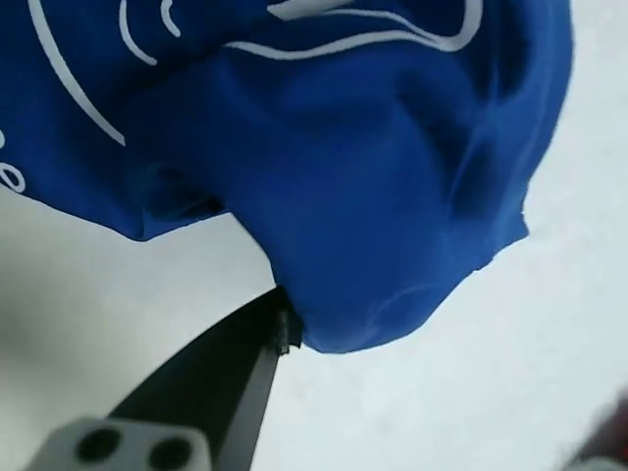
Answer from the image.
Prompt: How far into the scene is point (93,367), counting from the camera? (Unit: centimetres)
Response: Looks like 17.3cm.

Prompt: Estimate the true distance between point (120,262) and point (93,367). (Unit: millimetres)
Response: Looks like 45mm.

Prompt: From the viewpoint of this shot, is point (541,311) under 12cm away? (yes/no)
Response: No.

